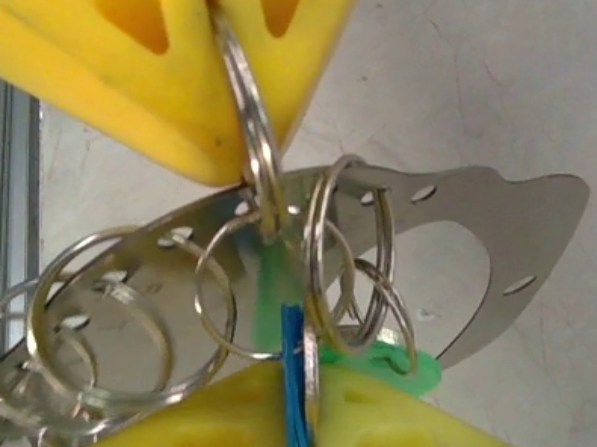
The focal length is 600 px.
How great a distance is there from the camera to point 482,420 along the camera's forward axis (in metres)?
0.244

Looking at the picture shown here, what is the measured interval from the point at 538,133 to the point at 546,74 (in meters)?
0.045

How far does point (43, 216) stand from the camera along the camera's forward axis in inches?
10.94

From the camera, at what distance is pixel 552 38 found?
0.347 metres

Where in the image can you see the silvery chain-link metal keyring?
[250, 136]

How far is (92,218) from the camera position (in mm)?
278

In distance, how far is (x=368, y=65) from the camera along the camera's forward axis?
1.086 feet

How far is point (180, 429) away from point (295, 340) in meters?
0.017

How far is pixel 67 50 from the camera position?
4.7 cm

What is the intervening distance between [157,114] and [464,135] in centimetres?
28.0

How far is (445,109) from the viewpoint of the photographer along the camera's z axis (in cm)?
31.8

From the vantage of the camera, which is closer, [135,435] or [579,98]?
[135,435]

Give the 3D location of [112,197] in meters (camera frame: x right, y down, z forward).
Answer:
(-0.089, -0.013, 0.283)

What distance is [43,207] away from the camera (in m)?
0.280

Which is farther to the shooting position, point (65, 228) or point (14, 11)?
point (65, 228)

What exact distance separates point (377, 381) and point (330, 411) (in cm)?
1.1

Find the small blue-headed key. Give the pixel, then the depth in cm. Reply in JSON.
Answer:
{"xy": [295, 393], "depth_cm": 7.3}

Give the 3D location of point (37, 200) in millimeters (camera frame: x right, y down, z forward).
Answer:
(-126, -11, 284)

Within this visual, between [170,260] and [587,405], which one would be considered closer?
[170,260]
